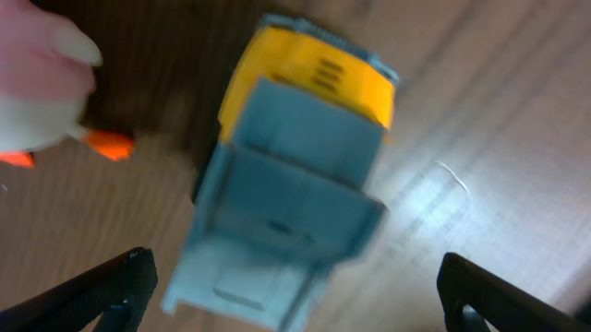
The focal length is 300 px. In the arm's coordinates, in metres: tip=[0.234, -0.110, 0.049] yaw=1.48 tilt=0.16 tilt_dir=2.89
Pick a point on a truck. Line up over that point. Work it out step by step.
Truck: at (291, 175)
Spot straight below the gripper: (292, 274)
Gap right in the image: about -0.001 m
Gap up in the image: about 0.035 m
Image right, in the arm's axes = (cos(yaw), sin(yaw)) = (cos(1.48), sin(1.48)) = (0.091, 0.996)
Image up, in the arm's axes = (-sin(yaw), cos(yaw)) = (-0.996, 0.091)
Move = gap right * image right + gap up * image up = -0.001 * (0.091, 0.996) + 0.035 * (-0.996, 0.091) = (-0.035, 0.002) m
New position = tip + move = (0.234, -0.110) + (-0.035, 0.002) = (0.199, -0.108) m
Distance to move = sqrt((-0.035)^2 + 0.002^2) = 0.035 m
Already lined up (within 0.02 m)? 0.035 >= 0.02, so no
